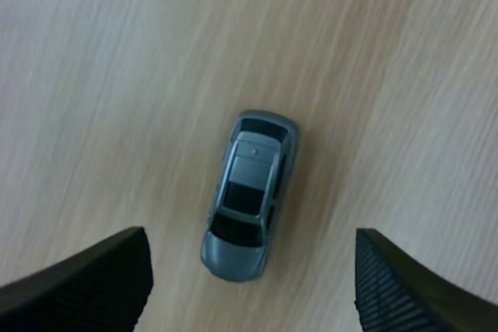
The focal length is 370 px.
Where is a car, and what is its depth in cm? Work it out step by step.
Pixel: (247, 196)
Edge pixels: (225, 280), (271, 113)
Apparent size = √((271 - 225)² + (280 - 113)²) = 173 px
Physical size ≈ 6.8 cm
Distance = focal length · physical size / apparent size = 370 · 6.8 / 173 = 14.5 cm
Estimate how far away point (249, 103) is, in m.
0.153
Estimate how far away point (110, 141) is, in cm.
15.5
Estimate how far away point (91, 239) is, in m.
0.159
